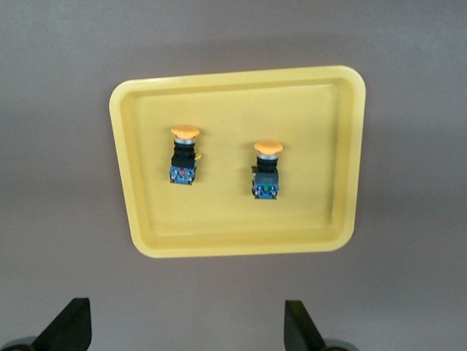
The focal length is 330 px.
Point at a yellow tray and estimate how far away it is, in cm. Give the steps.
Location: (308, 109)
Opposite edges: (120, 170), (359, 156)
Size in pixels = sqrt((359 - 120)^2 + (170 - 156)^2) = 239 px
Actual size: about 33.2 cm
Distance from the camera = focal length * actual size / size in pixels = 330 * 33.2 / 239 = 45.8 cm
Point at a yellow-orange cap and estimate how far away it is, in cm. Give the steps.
Location: (183, 131)
Opposite edges: (172, 132), (198, 132)
Size in pixels = 198 - 172 = 26 px
Actual size: about 3.5 cm
Distance from the camera = focal length * actual size / size in pixels = 330 * 3.5 / 26 = 44.4 cm
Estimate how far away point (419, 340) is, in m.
0.58
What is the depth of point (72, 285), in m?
0.58
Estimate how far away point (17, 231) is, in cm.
54.3
